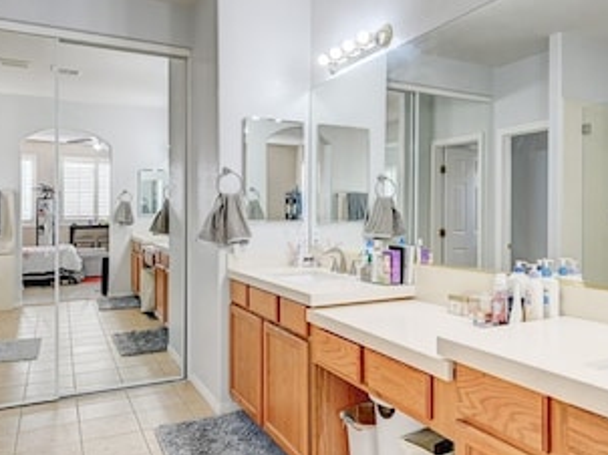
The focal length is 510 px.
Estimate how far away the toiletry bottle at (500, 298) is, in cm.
164.3
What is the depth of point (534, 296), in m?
1.636
